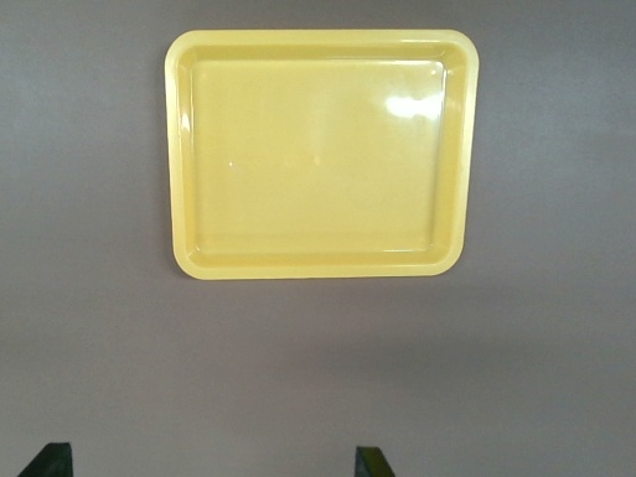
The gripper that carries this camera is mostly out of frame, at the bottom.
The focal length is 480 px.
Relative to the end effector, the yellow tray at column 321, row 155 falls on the right.
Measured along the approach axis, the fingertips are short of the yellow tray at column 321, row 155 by 0.407 metres.
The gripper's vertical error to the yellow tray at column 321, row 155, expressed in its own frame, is 0.157 metres up.
